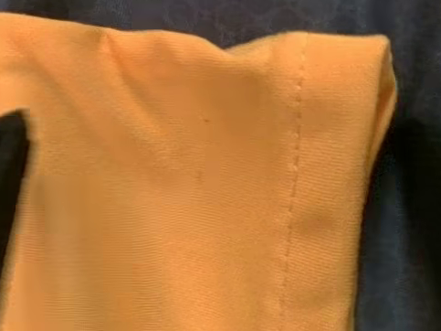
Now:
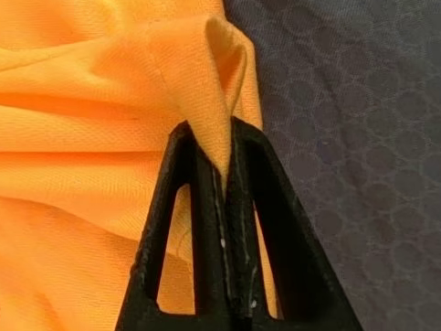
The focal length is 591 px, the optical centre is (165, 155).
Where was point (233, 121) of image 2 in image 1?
moved
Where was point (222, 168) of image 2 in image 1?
moved
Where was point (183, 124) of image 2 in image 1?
moved
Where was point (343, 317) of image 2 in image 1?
on the gripper
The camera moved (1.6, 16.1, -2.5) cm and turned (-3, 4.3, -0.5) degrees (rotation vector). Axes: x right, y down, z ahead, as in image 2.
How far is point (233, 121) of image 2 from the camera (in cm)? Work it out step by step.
Match in image 1: it moved, so can't triangulate
Estimated depth ≈ 12.4 cm
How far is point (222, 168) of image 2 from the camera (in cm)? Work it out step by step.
Match in image 1: it moved, so can't triangulate
Estimated depth ≈ 11.7 cm
